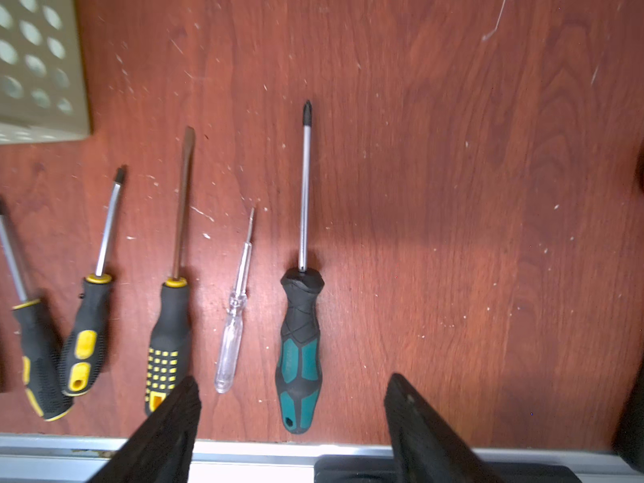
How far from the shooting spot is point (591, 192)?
19.9 cm

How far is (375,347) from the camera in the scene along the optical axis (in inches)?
8.19

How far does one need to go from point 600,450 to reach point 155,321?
1.172 ft

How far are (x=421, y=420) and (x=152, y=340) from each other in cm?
17.6

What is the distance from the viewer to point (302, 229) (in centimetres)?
18.4

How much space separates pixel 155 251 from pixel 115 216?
3.5 centimetres

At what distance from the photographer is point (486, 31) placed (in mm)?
178

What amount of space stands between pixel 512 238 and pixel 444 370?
10.1cm

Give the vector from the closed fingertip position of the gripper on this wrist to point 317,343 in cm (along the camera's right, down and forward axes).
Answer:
(0.4, 1.3, 8.4)

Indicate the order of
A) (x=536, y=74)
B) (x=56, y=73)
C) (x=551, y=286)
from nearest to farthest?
(x=56, y=73) < (x=536, y=74) < (x=551, y=286)

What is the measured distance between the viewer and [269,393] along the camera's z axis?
21.1cm

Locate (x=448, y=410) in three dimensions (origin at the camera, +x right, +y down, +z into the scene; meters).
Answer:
(0.097, 0.122, 0.220)

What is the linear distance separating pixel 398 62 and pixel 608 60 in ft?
0.430

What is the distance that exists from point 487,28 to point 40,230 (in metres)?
0.326

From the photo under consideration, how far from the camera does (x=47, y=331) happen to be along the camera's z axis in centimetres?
18.4

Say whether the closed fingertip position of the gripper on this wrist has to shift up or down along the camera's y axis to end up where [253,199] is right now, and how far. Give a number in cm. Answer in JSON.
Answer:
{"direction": "up", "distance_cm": 7.7}

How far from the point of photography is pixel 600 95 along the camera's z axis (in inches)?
7.45

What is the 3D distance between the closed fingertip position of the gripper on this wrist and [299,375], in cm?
8.4

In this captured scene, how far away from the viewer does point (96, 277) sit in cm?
17.7

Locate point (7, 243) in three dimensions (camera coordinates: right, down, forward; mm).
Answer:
(-226, 2, 174)

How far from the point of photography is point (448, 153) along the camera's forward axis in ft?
0.617

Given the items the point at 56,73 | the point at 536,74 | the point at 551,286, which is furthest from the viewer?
the point at 551,286

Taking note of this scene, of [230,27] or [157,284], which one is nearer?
[230,27]

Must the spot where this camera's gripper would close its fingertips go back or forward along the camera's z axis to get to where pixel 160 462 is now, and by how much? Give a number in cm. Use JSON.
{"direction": "back", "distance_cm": 2.9}

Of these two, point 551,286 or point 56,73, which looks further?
point 551,286

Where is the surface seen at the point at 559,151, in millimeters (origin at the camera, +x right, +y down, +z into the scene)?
(155, -56, 193)
